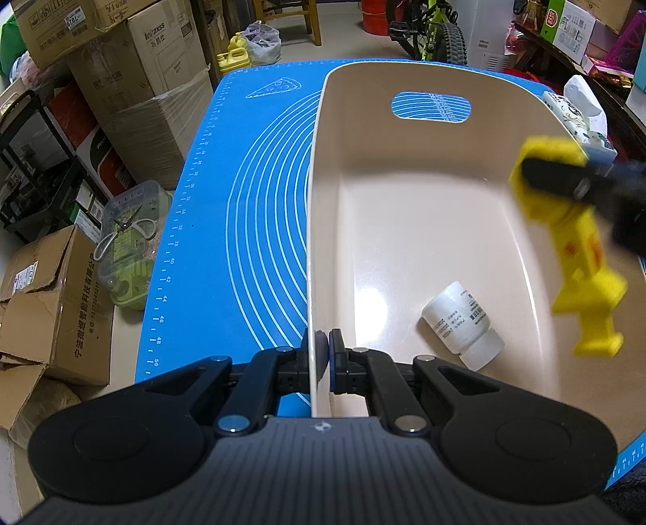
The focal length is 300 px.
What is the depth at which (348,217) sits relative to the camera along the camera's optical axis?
27.3cm

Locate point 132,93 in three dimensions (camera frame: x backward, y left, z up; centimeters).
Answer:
(-60.2, 52.6, 46.6)

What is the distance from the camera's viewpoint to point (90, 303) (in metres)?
0.624

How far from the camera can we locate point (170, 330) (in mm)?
233

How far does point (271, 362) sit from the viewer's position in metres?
0.092

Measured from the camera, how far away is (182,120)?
2.578 feet

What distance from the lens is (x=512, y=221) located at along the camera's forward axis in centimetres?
26.2

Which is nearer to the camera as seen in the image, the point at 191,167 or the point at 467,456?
the point at 467,456

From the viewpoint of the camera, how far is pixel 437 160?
292 millimetres

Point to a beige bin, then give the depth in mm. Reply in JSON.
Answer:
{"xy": [521, 121], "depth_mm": 220}

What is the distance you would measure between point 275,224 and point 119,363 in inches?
27.88

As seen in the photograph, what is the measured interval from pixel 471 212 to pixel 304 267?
17.4 centimetres

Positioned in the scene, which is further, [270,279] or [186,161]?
[186,161]

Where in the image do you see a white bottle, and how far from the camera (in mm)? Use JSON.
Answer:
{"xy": [460, 323], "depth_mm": 186}

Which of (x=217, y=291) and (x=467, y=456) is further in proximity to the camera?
(x=217, y=291)

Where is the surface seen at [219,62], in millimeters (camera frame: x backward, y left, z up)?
(-1070, 469, 898)

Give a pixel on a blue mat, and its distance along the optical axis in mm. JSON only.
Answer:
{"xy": [242, 226], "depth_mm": 282}

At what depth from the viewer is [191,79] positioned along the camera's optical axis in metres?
0.795

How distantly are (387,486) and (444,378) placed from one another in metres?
0.042

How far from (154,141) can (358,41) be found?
1.522 metres

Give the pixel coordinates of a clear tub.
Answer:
(129, 242)
